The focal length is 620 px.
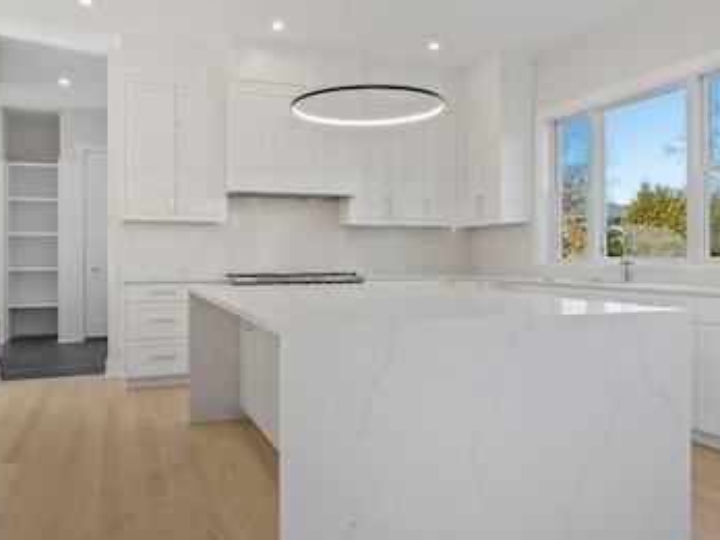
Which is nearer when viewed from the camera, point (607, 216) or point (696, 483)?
point (696, 483)

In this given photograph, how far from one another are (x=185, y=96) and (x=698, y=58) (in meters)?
3.86

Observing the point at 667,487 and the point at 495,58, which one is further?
the point at 495,58

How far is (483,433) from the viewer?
189 cm

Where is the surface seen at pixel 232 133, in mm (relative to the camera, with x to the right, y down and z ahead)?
(-1076, -1155, 5170)

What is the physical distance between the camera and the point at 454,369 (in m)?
1.84

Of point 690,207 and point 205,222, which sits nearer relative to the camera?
point 690,207

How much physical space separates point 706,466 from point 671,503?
1.20 metres

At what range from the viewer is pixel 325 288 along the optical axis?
3.27 meters

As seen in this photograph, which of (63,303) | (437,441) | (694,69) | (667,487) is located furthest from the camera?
(63,303)

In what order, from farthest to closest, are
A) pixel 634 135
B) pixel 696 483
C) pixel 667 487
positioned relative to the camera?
pixel 634 135, pixel 696 483, pixel 667 487

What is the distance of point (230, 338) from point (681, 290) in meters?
2.71

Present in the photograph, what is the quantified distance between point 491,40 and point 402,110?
3.54 feet

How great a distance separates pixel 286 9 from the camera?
14.7ft

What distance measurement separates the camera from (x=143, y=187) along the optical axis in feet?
16.7

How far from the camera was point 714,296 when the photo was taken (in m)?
3.40

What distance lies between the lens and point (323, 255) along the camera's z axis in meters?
5.99

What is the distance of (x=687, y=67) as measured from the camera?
411cm

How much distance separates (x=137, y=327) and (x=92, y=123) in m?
4.10

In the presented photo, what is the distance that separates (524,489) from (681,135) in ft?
11.0

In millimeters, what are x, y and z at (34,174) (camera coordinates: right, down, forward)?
(-4326, -1269, 8074)

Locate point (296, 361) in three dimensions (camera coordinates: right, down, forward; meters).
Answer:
(-0.17, 0.24, 1.64)

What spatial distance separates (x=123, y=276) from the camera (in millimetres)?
5257
